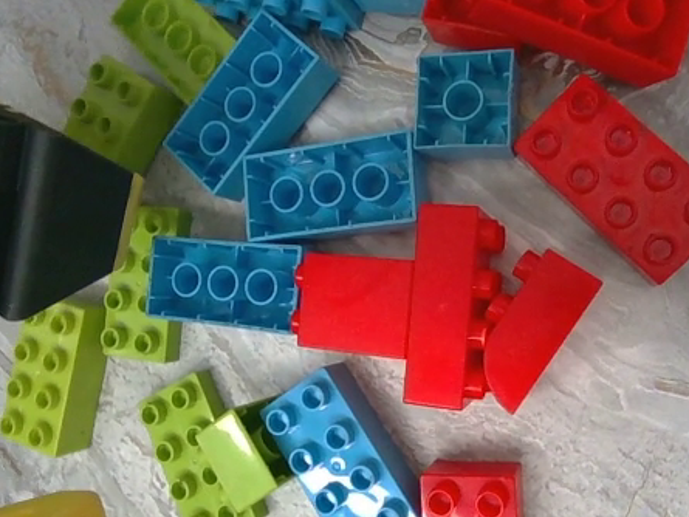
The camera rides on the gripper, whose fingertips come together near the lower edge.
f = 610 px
TCP approach distance the small square red brick seen at (471,513): 77 millimeters
TCP approach distance the blue studded brick seen at (344,463): 94 millimeters
hand lateral shift for the blue studded brick seen at (344,463): left by 17 millimeters
